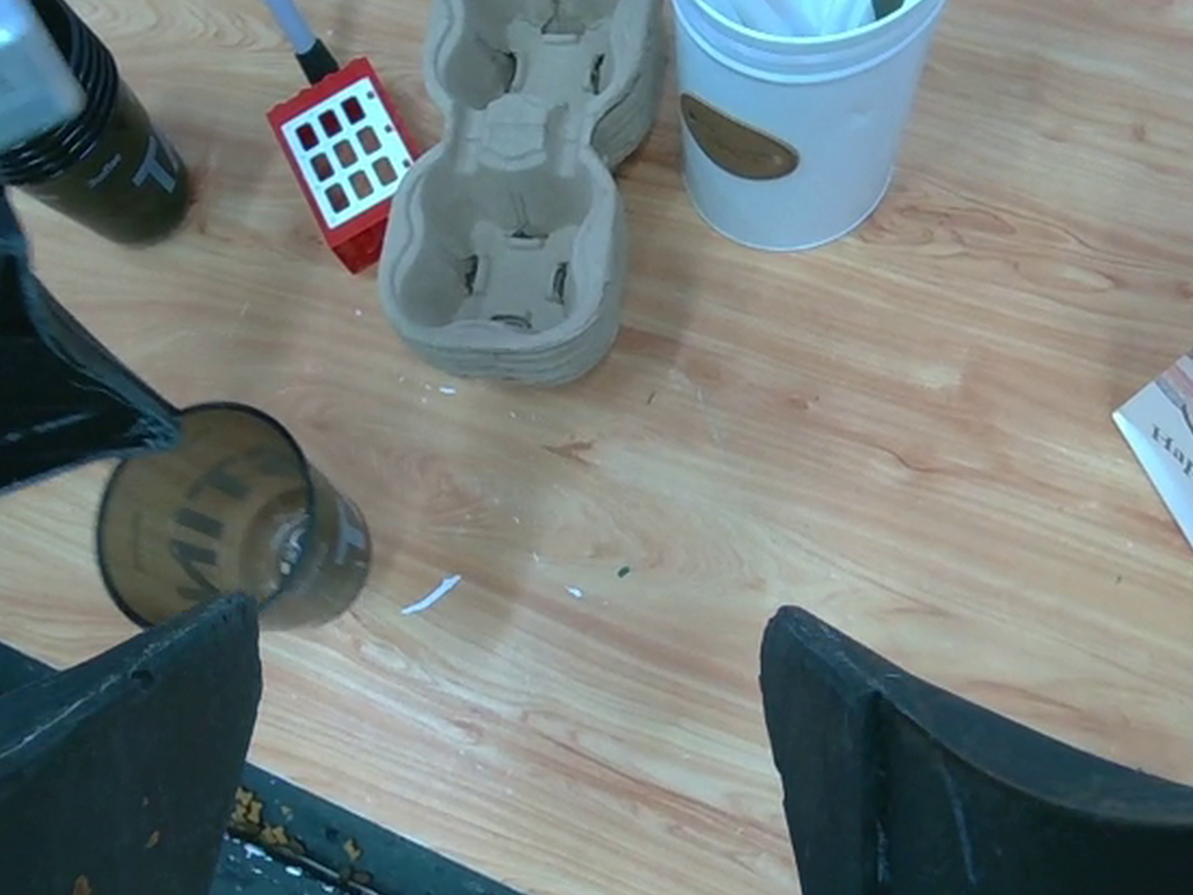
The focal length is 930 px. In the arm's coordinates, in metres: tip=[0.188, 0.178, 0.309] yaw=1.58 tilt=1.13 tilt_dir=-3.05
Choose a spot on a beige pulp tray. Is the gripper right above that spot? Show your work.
Beige pulp tray: at (504, 249)
Going straight down, the gripper lands at: (650, 692)
Error right in the picture ≈ -0.060 m
Error up in the picture ≈ 0.210 m
Picture right, in the arm's axes = (cos(yaw), sin(yaw)) = (cos(1.58), sin(1.58)) = (-0.009, 1.000)
Picture up, in the arm's axes = (-sin(yaw), cos(yaw)) = (-1.000, -0.009)
Move = error right * picture right + error up * picture up = -0.060 * (-0.009, 1.000) + 0.210 * (-1.000, -0.009) = (-0.209, -0.062) m
Target = tip + move = (0.188, 0.178) + (-0.209, -0.062) = (-0.021, 0.116) m
Distance to move = sqrt((-0.209)^2 + (-0.062)^2) = 0.218 m
Lined up (within 0.02 m)? 0.218 >= 0.02, so no
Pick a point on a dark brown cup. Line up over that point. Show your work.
Dark brown cup: at (98, 167)
Going straight down, the gripper lands at: (650, 692)
Error right in the picture ≈ -0.259 m
Error up in the picture ≈ 0.255 m
Picture right, in the arm's axes = (cos(yaw), sin(yaw)) = (cos(1.58), sin(1.58)) = (-0.009, 1.000)
Picture up, in the arm's axes = (-sin(yaw), cos(yaw)) = (-1.000, -0.009)
Move = error right * picture right + error up * picture up = -0.259 * (-0.009, 1.000) + 0.255 * (-1.000, -0.009) = (-0.253, -0.261) m
Target = tip + move = (0.188, 0.178) + (-0.253, -0.261) = (-0.065, -0.083) m
Distance to move = sqrt((-0.253)^2 + (-0.261)^2) = 0.363 m
Lined up before moving (within 0.02 m)? 0.363 >= 0.02, so no
